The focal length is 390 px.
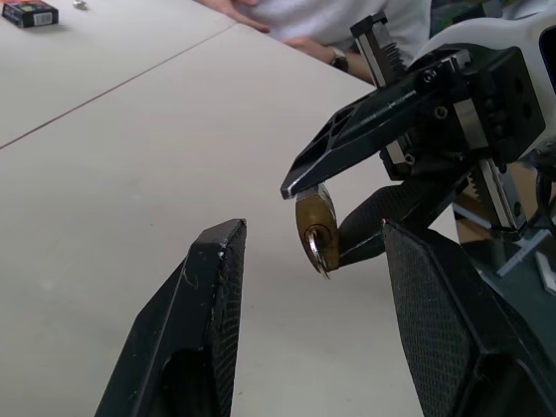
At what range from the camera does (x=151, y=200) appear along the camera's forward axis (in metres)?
0.29

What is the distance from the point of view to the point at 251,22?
732 mm

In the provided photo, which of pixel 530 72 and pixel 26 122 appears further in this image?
pixel 26 122

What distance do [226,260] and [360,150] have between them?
0.07m

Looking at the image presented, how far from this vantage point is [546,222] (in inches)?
11.98

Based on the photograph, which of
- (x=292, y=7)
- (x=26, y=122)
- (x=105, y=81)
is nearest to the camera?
(x=26, y=122)

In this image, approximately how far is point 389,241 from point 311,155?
35mm

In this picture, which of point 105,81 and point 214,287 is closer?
point 214,287

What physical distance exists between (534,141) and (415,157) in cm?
4.4

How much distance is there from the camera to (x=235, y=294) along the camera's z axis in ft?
0.27

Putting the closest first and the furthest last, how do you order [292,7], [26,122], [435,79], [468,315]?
[468,315]
[435,79]
[26,122]
[292,7]

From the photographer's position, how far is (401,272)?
0.10 m

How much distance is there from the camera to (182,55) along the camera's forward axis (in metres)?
0.48

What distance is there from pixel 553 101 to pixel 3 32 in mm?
460

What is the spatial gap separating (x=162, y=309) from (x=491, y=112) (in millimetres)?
127

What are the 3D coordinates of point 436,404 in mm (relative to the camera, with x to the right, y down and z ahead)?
(28, 35, 70)

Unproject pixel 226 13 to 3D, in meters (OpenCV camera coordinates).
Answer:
(-0.098, -0.370, 0.730)

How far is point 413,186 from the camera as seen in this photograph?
6.24 inches

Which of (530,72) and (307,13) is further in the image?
(307,13)

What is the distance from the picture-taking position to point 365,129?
4.88 inches

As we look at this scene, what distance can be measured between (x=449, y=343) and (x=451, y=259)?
0.055 feet

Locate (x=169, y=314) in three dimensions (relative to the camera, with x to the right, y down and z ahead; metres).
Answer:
(-0.018, 0.017, 0.064)

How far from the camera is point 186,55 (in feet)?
1.61
